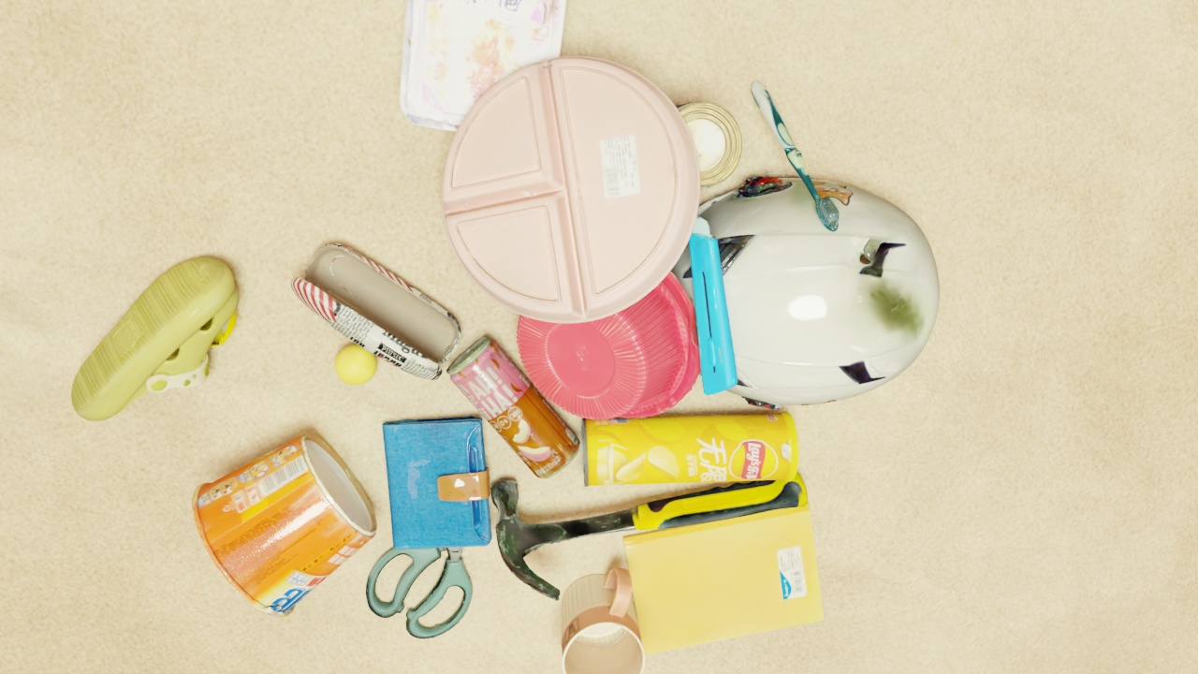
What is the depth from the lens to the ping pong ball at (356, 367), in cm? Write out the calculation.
Edge pixels: (334, 364), (377, 364)
Real span across the view: about 4.2 cm
Span in the image = 377 - 334 = 43 px
Focal length: about 860 px
Depth = focal length * real span / span in the image = 860 * 4.2 / 43 = 84.0 cm
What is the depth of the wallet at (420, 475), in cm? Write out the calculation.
Edge pixels: (436, 418), (436, 548)
Real span across the view: about 13.1 cm
Span in the image = 548 - 418 = 130 px
Depth = focal length * real span / span in the image = 860 * 13.1 / 130 = 86.7 cm
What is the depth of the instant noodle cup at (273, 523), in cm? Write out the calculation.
Edge pixels: (217, 566), (348, 469)
Real span across the view: about 15.7 cm
Span in the image = sqrt((348 - 217)^2 + (566 - 469)^2) = 163 px
Depth = focal length * real span / span in the image = 860 * 15.7 / 163 = 82.8 cm
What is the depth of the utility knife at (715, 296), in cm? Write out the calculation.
Edge pixels: (698, 218), (720, 391)
Real span across the view: about 15.2 cm
Span in the image = sqrt((720 - 698)^2 + (391 - 218)^2) = 174 px
Depth = focal length * real span / span in the image = 860 * 15.2 / 174 = 75.1 cm
